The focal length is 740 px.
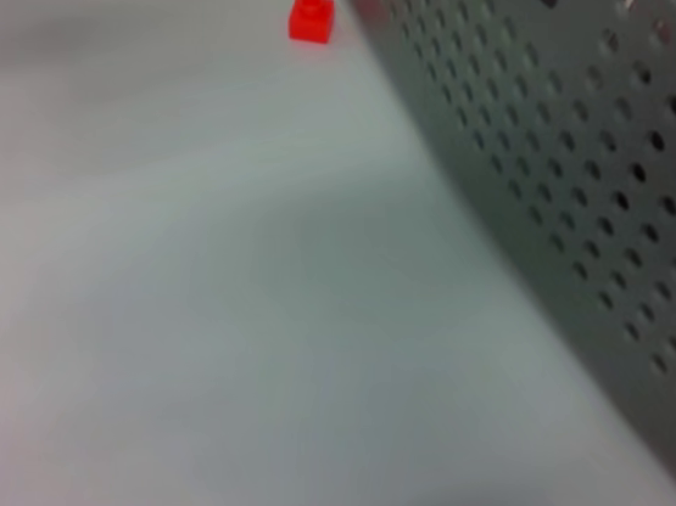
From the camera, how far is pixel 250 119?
0.882 ft

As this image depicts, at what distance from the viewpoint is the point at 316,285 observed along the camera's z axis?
232mm

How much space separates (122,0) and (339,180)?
0.12 meters

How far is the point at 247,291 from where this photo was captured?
0.757 feet

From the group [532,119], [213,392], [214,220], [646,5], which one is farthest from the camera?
[214,220]

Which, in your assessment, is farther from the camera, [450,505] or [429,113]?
[429,113]

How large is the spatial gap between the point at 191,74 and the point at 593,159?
0.17 metres

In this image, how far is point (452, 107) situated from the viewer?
0.22 meters

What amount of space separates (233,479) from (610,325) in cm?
10.7

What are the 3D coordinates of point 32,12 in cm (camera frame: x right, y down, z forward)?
(-12.1, -9.5, 29.8)

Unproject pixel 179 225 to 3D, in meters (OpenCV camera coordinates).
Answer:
(-0.052, -0.009, 0.244)

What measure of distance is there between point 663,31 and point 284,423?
0.447 ft

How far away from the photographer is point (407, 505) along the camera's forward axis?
19.6 centimetres

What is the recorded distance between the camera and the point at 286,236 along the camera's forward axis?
0.24 meters

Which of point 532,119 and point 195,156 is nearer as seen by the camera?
point 532,119

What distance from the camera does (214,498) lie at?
0.20 m

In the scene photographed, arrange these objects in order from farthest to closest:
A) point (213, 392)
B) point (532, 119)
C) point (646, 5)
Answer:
point (213, 392), point (532, 119), point (646, 5)

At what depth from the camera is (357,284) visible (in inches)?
9.14

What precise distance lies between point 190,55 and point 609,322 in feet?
0.60

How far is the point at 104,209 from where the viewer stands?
24.7cm

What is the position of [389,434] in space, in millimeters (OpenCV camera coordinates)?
(14, 51, 206)
